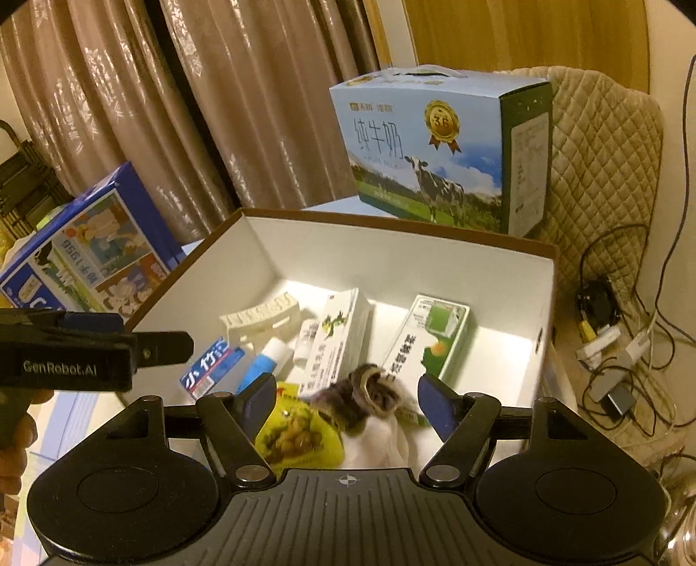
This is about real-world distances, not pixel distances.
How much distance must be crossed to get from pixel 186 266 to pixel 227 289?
0.068 metres

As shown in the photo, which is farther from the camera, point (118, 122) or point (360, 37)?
point (118, 122)

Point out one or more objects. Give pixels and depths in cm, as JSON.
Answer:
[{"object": "quilted chair", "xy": [609, 153], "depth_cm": 39.9}]

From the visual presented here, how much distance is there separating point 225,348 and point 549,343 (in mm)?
305

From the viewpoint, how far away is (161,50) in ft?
2.988

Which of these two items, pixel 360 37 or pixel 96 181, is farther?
pixel 96 181

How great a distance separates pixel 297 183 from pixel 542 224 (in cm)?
123.1

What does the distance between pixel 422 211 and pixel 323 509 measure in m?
0.414

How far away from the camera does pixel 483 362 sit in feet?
0.932

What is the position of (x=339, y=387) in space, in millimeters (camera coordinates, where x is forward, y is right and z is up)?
(240, -6, -64)

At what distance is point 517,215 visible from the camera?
0.326 meters

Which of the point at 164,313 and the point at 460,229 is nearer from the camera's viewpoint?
the point at 460,229

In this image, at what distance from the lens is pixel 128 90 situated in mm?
1007

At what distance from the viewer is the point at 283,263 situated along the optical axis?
0.414 metres

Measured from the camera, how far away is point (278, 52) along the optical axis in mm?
1013

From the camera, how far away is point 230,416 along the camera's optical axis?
8.1 centimetres

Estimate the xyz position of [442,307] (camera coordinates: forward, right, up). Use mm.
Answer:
(301, 90, -5)

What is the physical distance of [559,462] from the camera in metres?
0.053
